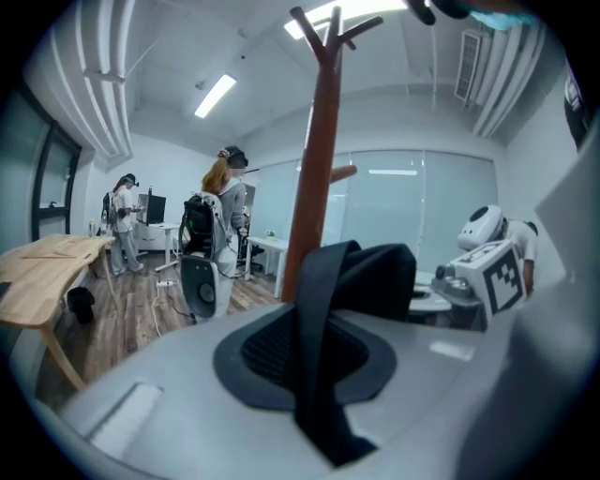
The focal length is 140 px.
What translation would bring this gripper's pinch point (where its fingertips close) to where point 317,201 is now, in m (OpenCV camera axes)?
(0.007, -0.087, 0.019)

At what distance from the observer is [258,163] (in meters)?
3.34

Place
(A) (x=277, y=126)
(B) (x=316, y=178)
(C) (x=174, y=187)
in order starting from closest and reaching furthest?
(B) (x=316, y=178)
(C) (x=174, y=187)
(A) (x=277, y=126)

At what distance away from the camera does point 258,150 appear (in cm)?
335.1

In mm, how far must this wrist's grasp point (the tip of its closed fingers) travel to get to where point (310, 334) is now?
27

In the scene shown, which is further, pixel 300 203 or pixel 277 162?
pixel 277 162

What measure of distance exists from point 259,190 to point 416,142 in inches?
129.04

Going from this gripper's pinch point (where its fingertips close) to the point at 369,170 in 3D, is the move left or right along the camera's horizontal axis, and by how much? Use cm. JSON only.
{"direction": "right", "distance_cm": 106.1}

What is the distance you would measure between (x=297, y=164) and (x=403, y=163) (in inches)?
75.02

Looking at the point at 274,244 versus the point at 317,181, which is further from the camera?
the point at 274,244

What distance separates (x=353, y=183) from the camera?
2.09m

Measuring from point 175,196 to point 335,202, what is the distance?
353.1 centimetres

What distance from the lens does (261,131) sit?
130.87 inches

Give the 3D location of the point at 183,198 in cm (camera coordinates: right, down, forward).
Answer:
(-281.6, -94.1, 275.4)

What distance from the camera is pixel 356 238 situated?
2.05 m

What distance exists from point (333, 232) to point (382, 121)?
2.11m

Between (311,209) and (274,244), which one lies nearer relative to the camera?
(311,209)

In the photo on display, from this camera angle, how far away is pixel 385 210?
183.3 centimetres

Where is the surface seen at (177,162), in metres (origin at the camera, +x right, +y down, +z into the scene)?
(-2.895, -1.763, 2.465)

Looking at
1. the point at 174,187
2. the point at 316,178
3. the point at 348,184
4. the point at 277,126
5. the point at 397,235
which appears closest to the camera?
the point at 316,178

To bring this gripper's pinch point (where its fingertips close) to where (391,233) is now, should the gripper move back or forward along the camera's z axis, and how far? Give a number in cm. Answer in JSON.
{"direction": "forward", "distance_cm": 167.7}

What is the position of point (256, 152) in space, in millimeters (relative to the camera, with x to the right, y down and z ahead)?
(-1204, -2308, 3401)

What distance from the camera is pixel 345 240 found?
2147 millimetres

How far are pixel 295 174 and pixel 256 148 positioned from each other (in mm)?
1755

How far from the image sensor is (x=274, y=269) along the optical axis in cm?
282.1

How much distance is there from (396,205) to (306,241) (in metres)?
2.15

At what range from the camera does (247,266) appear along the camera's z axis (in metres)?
2.40
